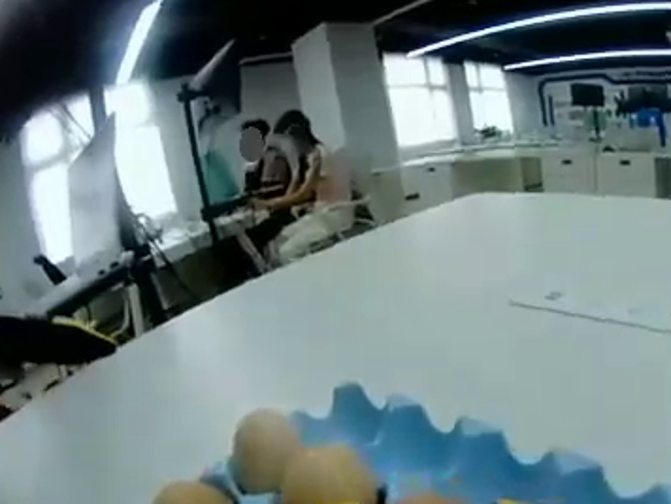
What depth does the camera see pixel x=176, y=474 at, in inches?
9 inches
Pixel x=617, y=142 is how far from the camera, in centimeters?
201 centimeters
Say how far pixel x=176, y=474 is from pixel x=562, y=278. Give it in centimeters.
40 centimeters
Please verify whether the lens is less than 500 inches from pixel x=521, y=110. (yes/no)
yes
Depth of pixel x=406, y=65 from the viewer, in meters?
5.54 meters
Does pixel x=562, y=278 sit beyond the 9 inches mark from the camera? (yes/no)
yes
